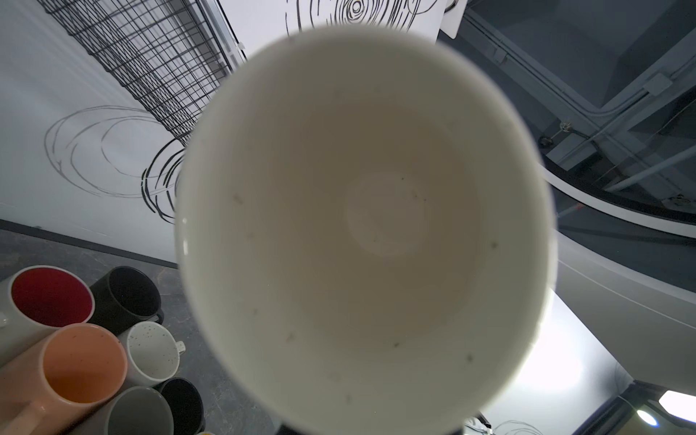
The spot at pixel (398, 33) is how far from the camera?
2.4 inches
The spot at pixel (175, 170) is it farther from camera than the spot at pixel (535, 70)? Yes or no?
no
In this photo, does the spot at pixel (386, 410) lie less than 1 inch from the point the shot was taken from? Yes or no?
no
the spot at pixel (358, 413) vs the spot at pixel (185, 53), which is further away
the spot at pixel (185, 53)
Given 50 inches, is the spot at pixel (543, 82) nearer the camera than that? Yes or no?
no
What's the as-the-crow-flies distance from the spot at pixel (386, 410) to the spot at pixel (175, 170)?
24.0 inches
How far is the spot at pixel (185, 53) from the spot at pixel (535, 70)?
95.2 inches
